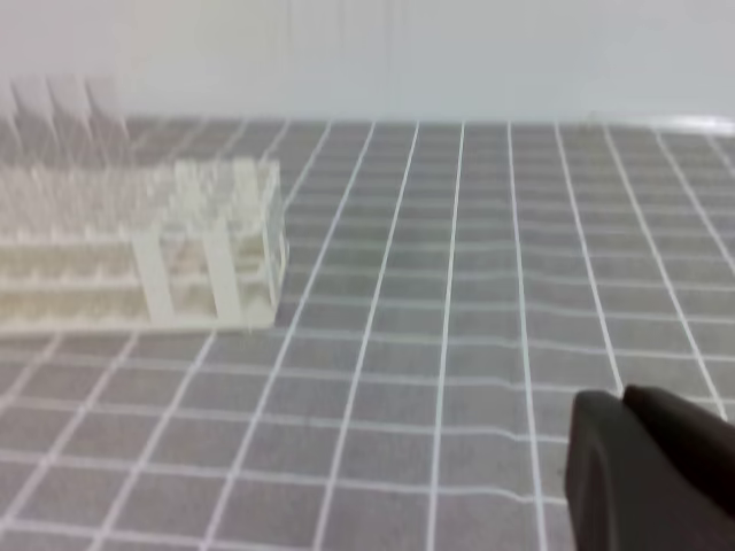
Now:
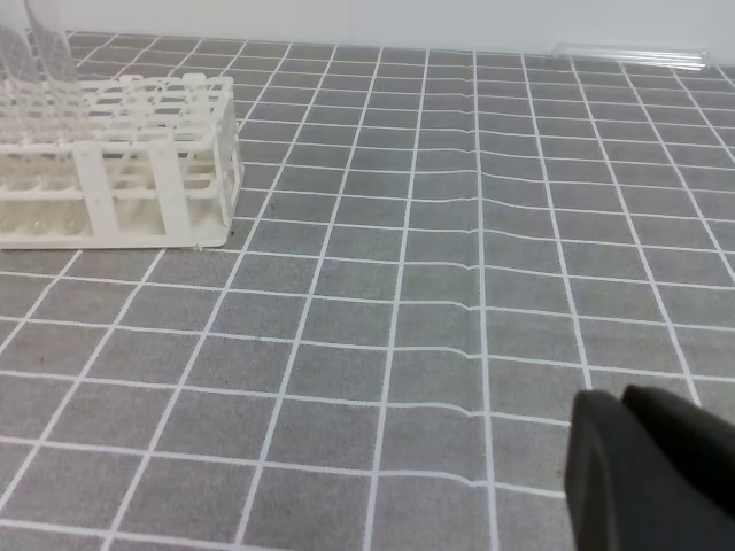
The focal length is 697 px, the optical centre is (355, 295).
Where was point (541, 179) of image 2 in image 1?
[581, 252]
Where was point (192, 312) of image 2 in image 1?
[243, 396]
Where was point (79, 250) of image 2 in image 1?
[136, 335]
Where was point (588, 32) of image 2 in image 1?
[621, 102]
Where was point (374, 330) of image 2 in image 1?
[422, 411]
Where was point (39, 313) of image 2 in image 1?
[99, 399]
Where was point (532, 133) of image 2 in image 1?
[570, 205]
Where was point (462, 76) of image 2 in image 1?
[497, 148]
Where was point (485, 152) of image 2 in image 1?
[523, 225]
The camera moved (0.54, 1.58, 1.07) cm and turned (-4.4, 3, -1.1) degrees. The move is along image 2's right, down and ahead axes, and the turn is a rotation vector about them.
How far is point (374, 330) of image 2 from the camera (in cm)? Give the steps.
In image 1: (422, 411)
Lens distortion: small
With the camera's turn undone = (422, 411) rotated by (4.4, -3, 1.1) degrees = (383, 357)
Disparity in y = 357 − 330 = 27 px
Pixels from centre = 357 − 295 = 62 px
Depth = (focal length × move down − pixels from centre × move ahead) / disparity = (697 × 1.58 − 62 × 1.07) / 27 = (1101.26 − 66.34) / 27 = 1034.92 / 27 = 38.3 cm
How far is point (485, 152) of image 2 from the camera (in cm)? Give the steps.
In image 1: (523, 225)
Lens distortion: small
With the camera's turn undone = (523, 225) rotated by (4.4, -3, 1.1) degrees = (488, 174)
Disparity in y = 174 − 152 = 22 px
Pixels from centre = 174 − 295 = -121 px
Depth = (focal length × move down − pixels from centre × move ahead) / disparity = (697 × 1.58 − (-121) × 1.07) / 22 = (1101.26 − (-129.47)) / 22 = 1230.73 / 22 = 55.9 cm
